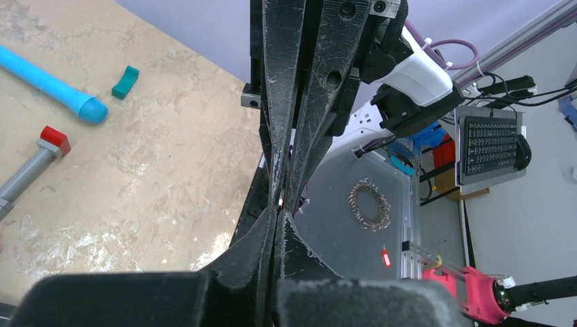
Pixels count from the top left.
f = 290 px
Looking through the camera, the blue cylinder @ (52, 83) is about 21.0 inches away.
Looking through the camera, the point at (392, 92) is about 19.4 inches away.
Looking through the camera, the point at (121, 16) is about 28.2 inches away.
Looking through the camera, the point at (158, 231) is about 22.1 inches away.
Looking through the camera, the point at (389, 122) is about 19.8 inches away.
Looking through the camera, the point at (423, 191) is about 93.7 inches away.
